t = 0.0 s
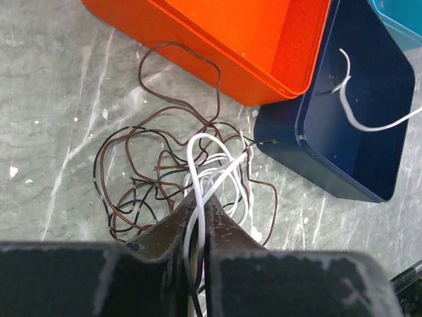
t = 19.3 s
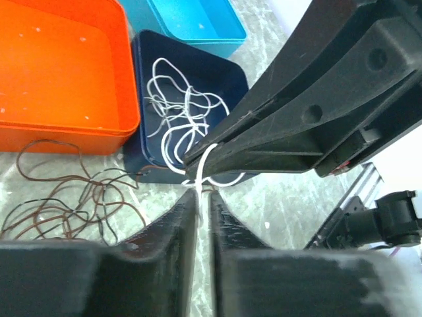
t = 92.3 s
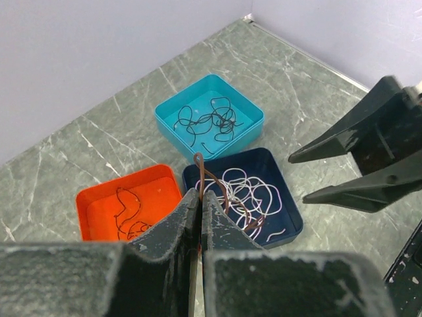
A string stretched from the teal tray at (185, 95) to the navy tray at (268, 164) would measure 25.8 centimetres.
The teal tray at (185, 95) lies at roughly 67.8 centimetres from the camera.
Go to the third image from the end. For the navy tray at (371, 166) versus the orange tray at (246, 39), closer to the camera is the orange tray.
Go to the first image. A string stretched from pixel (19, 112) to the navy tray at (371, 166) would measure 37.6 centimetres.
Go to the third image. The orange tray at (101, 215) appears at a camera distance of 55.7 centimetres.
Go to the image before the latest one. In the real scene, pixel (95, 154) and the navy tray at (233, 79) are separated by 25.1 centimetres, point to point.
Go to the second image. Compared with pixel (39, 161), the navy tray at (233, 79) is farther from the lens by 17.9 centimetres.
